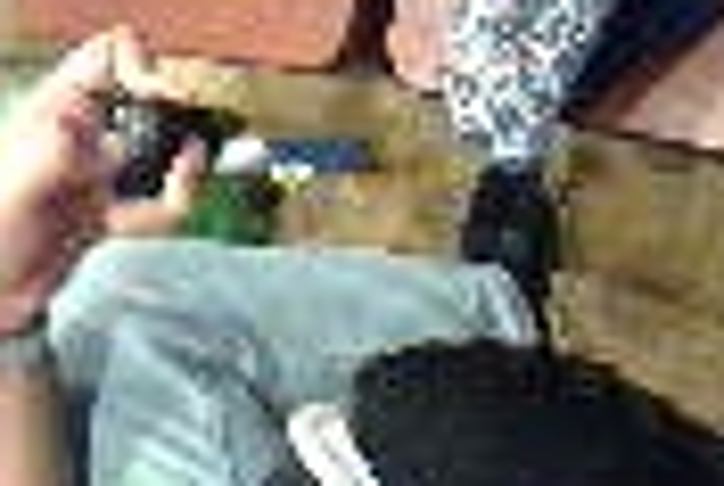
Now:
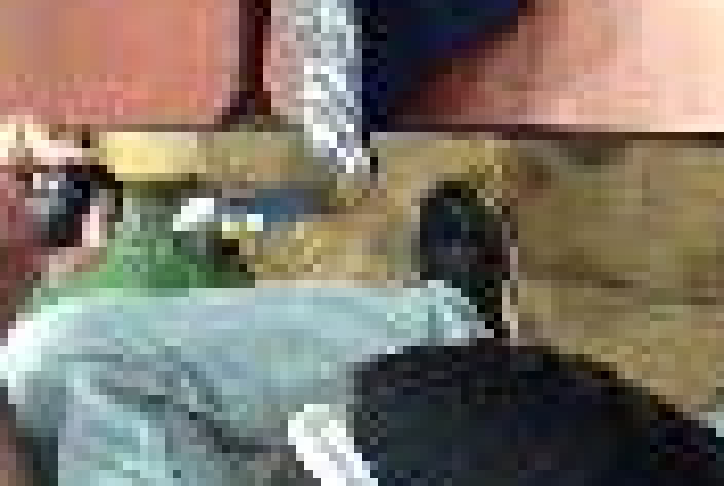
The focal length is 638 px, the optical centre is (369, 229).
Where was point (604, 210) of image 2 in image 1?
[661, 217]
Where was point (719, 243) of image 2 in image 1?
out of view
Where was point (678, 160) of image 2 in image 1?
out of view
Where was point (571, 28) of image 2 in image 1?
out of view
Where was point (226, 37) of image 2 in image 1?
out of view
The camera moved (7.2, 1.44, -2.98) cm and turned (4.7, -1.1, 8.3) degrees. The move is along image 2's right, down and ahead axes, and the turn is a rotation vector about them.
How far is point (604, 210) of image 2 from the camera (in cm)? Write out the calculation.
Match in image 1: (661, 217)
Lens distortion: too large to triangulate
Depth ≈ 68.2 cm
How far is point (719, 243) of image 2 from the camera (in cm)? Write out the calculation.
Match in image 1: out of view, so can't triangulate
Depth ≈ 60.7 cm
